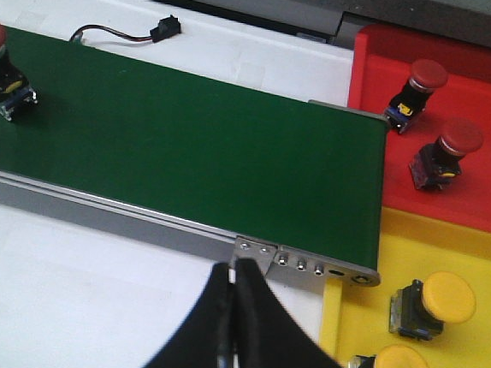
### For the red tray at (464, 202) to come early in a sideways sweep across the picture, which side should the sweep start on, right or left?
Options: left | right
right

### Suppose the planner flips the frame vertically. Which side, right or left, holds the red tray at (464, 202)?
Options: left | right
right

